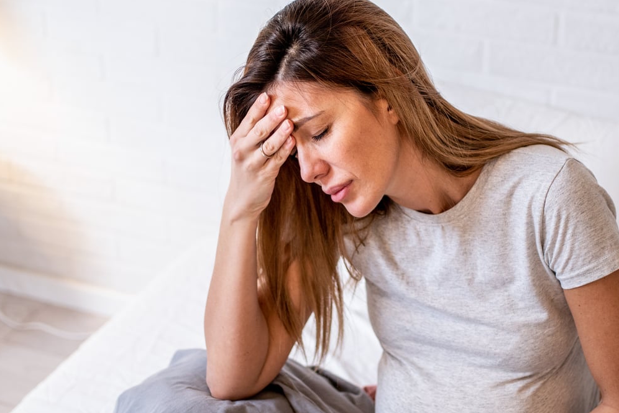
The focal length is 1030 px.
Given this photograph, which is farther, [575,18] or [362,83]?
[575,18]

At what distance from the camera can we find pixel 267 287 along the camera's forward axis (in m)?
1.43

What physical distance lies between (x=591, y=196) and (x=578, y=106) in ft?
2.58

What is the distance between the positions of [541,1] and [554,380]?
849mm

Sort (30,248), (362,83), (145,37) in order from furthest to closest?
(30,248)
(145,37)
(362,83)

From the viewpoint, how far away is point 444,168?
4.20 feet

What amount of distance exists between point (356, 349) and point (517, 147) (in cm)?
67

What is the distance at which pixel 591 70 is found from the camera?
1.92 m

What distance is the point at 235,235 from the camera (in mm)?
1367

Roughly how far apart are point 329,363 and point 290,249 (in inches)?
18.2

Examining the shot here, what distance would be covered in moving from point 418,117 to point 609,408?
427mm

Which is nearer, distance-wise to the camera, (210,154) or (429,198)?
(429,198)

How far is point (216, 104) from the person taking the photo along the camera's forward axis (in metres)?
2.25

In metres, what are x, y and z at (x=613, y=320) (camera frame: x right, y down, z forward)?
(0.36, 0.13, 1.21)

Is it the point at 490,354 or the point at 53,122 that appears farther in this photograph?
the point at 53,122

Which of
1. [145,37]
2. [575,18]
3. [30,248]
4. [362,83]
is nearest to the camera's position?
[362,83]

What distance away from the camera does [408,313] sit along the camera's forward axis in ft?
4.45

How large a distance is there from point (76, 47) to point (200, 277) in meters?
0.64

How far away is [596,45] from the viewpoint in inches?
74.5

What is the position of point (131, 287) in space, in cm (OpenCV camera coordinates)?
(-44, 20, 259)

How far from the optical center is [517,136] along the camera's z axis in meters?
1.29

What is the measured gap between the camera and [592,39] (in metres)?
1.89

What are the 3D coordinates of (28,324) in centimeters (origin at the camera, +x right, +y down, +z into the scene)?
(-69, 29, 258)
